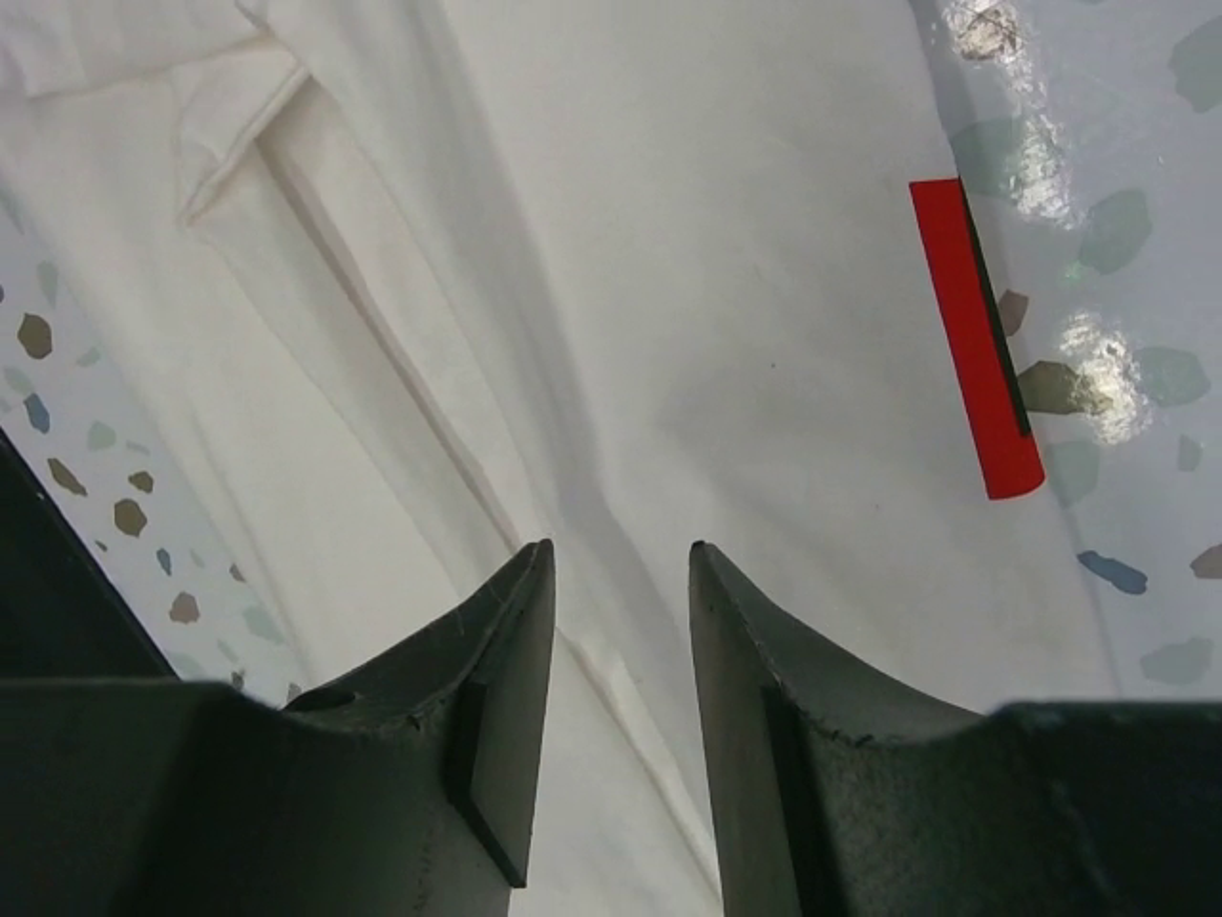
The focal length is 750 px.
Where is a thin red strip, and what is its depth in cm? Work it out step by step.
Location: (1012, 467)
Edge pixels: (937, 180), (1018, 495)
Apparent size = sqrt((1018 - 937)^2 + (495 - 180)^2) = 325 px
True size: about 7.2 cm
Depth = focal length * true size / apparent size = 750 * 7.2 / 325 = 16.6 cm
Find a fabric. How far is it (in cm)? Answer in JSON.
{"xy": [451, 281], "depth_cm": 19.8}
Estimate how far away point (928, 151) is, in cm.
15.0
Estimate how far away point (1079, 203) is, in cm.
14.5
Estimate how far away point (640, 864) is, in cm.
26.2
